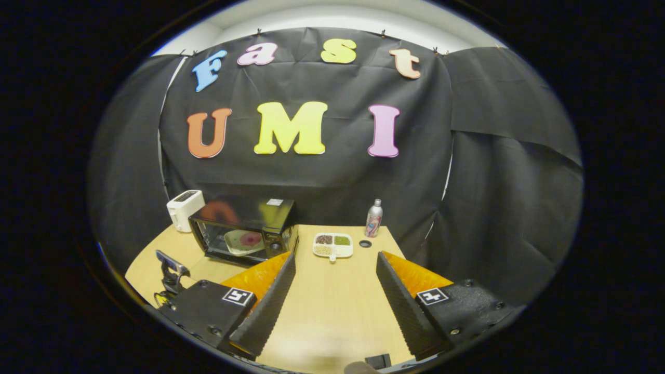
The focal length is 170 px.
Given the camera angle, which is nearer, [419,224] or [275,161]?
[275,161]

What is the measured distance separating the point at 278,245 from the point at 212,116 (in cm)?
82.8

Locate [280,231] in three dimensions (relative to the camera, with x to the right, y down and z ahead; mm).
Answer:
(-139, 122, 405)

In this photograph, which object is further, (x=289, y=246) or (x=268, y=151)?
(x=268, y=151)

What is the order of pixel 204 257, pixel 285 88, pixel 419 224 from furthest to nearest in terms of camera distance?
pixel 419 224 → pixel 285 88 → pixel 204 257

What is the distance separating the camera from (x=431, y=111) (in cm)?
67.1

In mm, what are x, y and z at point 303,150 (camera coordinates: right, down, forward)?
(-140, -209, 735)

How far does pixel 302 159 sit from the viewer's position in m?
0.744

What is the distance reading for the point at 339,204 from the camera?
0.819 meters

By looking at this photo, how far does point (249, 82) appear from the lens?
0.585 metres

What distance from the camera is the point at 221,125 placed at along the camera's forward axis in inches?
25.15

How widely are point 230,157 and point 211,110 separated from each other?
349 millimetres

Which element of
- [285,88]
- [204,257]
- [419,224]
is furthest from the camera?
[419,224]

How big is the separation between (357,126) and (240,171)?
2.047 ft

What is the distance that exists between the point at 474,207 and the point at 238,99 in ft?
4.261

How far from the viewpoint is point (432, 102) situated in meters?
0.652

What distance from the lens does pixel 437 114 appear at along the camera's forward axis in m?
0.673

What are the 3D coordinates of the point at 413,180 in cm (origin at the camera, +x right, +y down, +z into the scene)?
(41.1, -6.1, 78.8)

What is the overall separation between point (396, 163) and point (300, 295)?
743mm

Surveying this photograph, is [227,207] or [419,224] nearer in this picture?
[227,207]

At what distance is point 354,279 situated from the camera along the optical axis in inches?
17.69

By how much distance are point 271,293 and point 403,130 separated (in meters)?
0.840

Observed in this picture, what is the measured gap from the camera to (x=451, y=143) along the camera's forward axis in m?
0.719
